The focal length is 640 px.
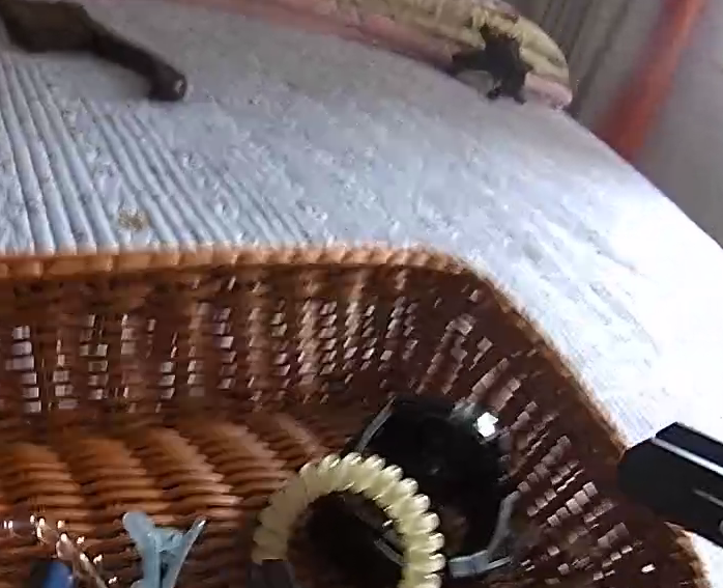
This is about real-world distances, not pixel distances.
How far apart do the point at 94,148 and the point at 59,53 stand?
0.731 ft

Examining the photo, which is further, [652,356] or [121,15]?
[121,15]

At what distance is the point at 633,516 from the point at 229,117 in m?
0.43

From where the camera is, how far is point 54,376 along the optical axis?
18.3cm

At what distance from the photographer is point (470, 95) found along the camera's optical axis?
43.44 inches

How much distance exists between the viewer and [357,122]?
644 millimetres

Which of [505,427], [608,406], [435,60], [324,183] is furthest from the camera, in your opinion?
[435,60]

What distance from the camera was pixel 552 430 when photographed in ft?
0.81

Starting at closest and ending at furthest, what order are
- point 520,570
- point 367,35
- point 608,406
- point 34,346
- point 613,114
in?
point 34,346 → point 520,570 → point 608,406 → point 367,35 → point 613,114

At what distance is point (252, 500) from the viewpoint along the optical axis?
194mm

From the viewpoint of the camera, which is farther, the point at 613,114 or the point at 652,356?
the point at 613,114

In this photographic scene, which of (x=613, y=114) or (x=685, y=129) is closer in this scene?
(x=685, y=129)

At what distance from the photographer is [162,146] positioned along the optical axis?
420 mm

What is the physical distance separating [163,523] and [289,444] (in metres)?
0.06

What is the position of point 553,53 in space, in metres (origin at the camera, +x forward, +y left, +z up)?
(1.421, -0.488, 0.575)

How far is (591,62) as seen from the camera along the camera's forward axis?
1.97 m

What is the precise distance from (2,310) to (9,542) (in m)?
0.07

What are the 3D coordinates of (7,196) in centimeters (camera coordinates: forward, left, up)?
(30.2, 18.3, 5.8)

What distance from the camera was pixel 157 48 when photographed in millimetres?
635

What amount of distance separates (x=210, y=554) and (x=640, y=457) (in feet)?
0.43

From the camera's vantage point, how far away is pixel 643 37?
5.975 ft

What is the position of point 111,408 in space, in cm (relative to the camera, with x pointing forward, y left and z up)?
(19.8, 8.2, -3.7)

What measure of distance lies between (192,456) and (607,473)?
156 millimetres
